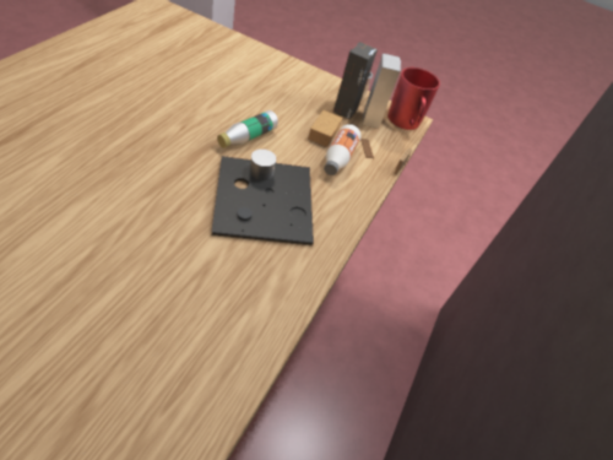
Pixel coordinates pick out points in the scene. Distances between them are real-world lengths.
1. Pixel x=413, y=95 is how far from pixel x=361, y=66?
~14.5 centimetres
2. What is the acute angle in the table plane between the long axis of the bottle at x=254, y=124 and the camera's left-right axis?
~45 deg
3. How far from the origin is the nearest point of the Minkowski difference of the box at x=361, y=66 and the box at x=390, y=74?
~1.4 centimetres
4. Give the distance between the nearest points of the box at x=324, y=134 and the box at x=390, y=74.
~6.8 centimetres
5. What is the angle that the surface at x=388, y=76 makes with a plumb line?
~0 deg
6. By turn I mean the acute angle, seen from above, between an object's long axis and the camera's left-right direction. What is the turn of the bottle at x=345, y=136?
~69 deg
